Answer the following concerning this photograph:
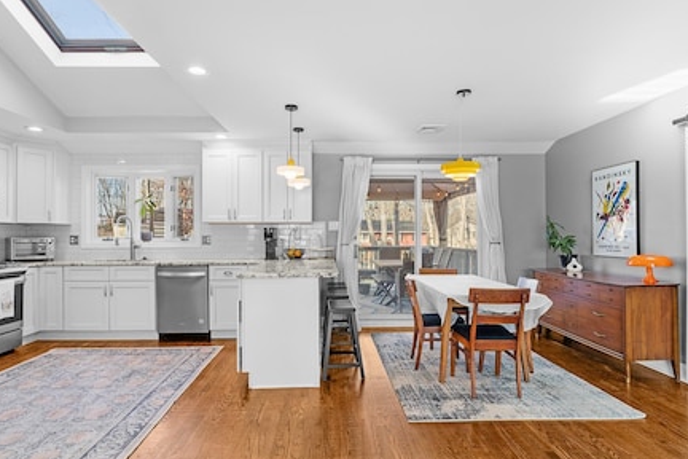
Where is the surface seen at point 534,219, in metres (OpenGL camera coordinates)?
(2.51, 0.14, -6.45)

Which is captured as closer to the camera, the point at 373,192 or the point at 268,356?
the point at 268,356

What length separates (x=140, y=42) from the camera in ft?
10.3

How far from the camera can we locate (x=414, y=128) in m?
5.33

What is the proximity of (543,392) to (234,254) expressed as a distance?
3985mm

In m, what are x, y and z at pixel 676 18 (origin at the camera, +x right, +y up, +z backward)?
(1.86, 1.19, -2.74)

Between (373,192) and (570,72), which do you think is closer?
(570,72)

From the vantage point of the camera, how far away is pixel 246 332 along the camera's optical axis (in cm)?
388

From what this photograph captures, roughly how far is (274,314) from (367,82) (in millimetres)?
2001

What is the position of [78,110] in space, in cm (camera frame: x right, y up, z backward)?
(-297, 133, -535)

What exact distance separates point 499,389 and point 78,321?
4620mm

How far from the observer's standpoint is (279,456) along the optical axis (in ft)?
8.77

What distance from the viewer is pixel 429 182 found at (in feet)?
21.3

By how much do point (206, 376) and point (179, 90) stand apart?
298 cm

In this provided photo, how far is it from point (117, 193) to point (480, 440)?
209 inches

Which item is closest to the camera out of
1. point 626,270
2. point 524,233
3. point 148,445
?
point 148,445

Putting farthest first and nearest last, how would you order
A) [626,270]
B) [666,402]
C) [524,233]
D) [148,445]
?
[524,233] → [626,270] → [666,402] → [148,445]

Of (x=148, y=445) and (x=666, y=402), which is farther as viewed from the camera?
(x=666, y=402)

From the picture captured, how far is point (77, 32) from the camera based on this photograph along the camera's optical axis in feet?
15.5

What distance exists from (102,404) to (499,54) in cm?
370

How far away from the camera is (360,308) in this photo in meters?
6.36

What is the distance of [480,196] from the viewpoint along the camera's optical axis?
20.7 ft

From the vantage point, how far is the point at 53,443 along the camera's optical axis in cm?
280
